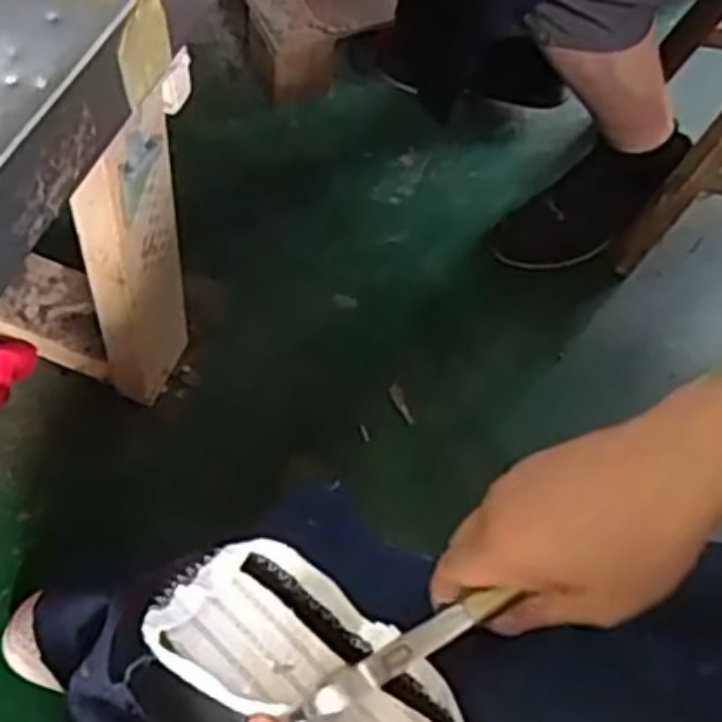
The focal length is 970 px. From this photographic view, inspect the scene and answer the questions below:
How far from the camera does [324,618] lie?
0.466m

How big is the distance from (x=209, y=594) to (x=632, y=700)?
0.638 ft

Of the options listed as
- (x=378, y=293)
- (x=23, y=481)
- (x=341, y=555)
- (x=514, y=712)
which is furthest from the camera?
(x=378, y=293)

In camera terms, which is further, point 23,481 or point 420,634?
point 23,481

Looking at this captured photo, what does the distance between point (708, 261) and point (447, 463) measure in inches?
17.96

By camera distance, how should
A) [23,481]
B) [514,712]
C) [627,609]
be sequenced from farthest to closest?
[23,481]
[514,712]
[627,609]

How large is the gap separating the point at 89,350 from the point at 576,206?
0.636 meters

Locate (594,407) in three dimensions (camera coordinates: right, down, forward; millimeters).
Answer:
(280, 57, 1207)

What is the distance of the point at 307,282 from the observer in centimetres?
120.9

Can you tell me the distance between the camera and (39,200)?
1.404 ft

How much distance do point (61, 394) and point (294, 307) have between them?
0.299 metres

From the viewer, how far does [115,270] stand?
0.869 metres

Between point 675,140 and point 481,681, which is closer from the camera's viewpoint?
point 481,681

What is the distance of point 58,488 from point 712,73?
99.2cm

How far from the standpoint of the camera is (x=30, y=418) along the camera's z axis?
1.103 m

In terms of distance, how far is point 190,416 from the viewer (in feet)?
3.757

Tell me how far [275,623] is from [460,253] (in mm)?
889

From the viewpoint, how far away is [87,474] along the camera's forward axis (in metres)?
1.087

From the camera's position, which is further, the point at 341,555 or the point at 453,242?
the point at 453,242

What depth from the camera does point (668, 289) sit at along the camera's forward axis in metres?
1.280

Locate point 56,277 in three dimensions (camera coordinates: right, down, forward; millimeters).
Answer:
(-352, -96, 1101)

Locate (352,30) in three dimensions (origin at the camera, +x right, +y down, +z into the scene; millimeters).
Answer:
(-14, -454, 1347)

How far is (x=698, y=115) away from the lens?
54.37 inches
